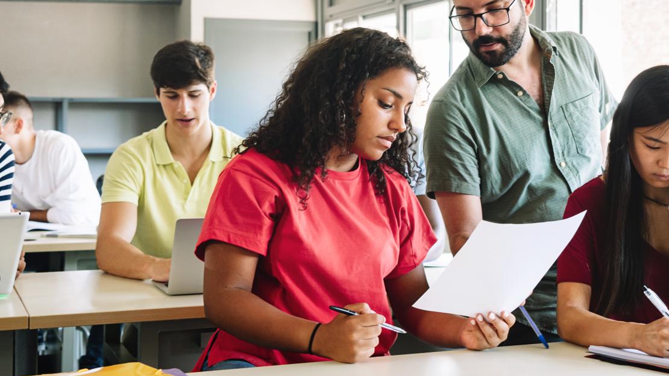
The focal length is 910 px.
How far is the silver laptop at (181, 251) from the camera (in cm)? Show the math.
Edge pixels: (180, 218), (180, 295)
Physical span ≈ 21.2 cm
Apparent span = 295 − 218 = 77 px
Distance = focal length × physical span / apparent span = 910 × 21.2 / 77 = 250.5 cm
